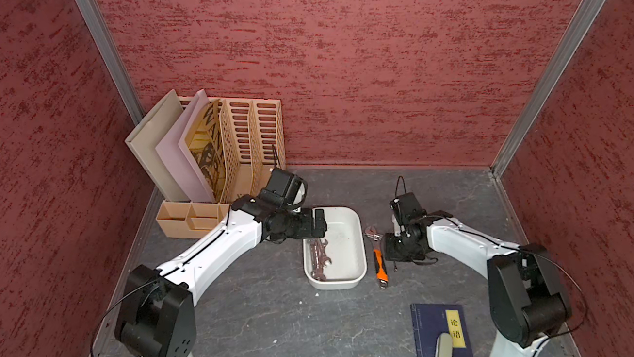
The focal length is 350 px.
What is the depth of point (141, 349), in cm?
46.9
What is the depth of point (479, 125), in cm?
113.2
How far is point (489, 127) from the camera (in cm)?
114.2
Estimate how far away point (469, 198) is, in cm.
115.1
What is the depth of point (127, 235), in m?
1.039
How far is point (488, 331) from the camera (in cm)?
88.1
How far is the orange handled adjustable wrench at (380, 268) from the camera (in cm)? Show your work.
Endpoints: (377, 249), (384, 286)
True size ~ 10.6 cm
Size in the image = sqrt((384 - 377)**2 + (286 - 249)**2) = 38 px
Depth = focal length * true size / size in the image = 350 * 10.6 / 38 = 97.6 cm
